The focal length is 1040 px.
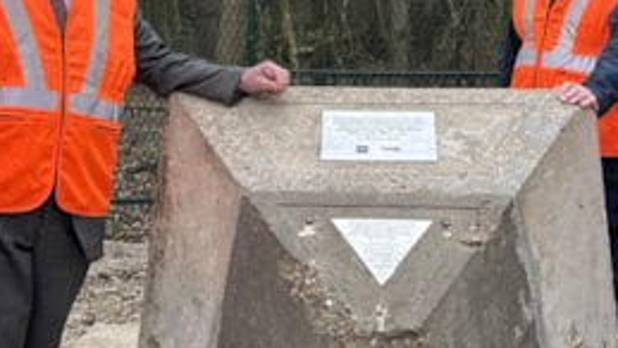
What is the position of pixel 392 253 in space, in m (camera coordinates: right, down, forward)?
(0.24, 0.23, 3.03)

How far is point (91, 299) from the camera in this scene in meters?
6.37

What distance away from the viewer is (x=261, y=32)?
9.98 meters

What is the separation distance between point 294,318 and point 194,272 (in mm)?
565

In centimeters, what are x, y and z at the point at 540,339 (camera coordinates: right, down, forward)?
(74, 53, 330)

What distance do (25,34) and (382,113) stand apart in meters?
1.20

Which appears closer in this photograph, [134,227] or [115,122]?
[115,122]

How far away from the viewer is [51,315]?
140 inches

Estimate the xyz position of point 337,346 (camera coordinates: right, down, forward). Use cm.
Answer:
(8, 48, 291)

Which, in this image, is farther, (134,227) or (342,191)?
(134,227)

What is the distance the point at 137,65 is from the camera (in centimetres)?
370

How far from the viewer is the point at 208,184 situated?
134 inches

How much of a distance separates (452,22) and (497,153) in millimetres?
5992

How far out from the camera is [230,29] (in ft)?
27.2

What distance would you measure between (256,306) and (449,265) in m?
0.61

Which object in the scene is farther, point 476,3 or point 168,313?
point 476,3

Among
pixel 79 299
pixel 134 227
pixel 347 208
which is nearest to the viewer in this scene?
pixel 347 208

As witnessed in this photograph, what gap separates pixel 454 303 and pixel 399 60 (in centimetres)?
655

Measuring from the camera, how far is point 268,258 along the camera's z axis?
3.12 metres

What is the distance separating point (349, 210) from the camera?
317cm

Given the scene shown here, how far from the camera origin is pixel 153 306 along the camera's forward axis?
368 centimetres

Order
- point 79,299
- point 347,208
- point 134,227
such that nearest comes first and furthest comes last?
point 347,208 → point 79,299 → point 134,227

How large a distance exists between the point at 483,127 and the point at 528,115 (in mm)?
164
